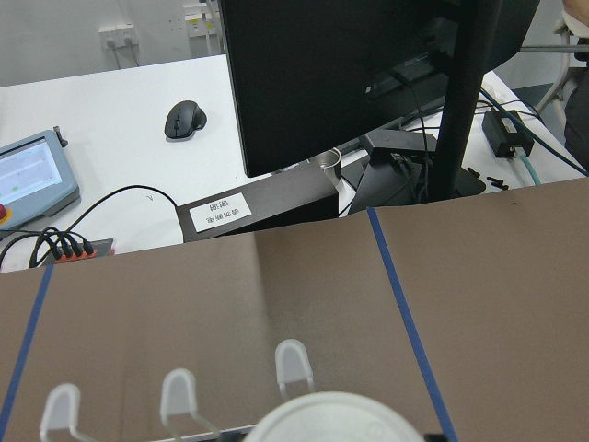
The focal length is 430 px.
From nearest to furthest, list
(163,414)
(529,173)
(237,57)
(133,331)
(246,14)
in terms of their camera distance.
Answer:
(163,414) < (246,14) < (237,57) < (133,331) < (529,173)

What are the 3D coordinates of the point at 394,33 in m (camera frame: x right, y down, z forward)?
(0.115, -0.217, 0.497)

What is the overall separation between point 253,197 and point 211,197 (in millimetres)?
63

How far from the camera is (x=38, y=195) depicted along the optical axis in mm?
711

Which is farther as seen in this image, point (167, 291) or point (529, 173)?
point (529, 173)

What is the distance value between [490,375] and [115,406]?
348 mm

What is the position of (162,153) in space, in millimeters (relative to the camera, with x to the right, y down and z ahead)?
(-255, -127, 814)

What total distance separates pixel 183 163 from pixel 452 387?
1.948 feet

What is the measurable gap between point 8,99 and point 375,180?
88.7 centimetres

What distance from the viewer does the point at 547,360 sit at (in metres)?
0.396

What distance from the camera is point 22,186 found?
730 mm

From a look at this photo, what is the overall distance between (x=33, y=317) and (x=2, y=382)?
0.238 feet

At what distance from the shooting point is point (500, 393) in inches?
14.94

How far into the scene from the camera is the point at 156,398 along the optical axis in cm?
39.8

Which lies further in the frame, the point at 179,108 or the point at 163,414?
the point at 179,108

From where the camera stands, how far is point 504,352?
404 mm

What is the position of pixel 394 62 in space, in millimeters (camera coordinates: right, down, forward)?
(123, -196, 530)

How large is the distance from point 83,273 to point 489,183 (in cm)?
61.1

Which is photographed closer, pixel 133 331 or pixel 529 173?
pixel 133 331

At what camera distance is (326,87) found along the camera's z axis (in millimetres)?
499

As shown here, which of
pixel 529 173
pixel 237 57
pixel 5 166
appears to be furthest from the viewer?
pixel 5 166

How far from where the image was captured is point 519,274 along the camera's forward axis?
45.9 centimetres

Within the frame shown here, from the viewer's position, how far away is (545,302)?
435mm
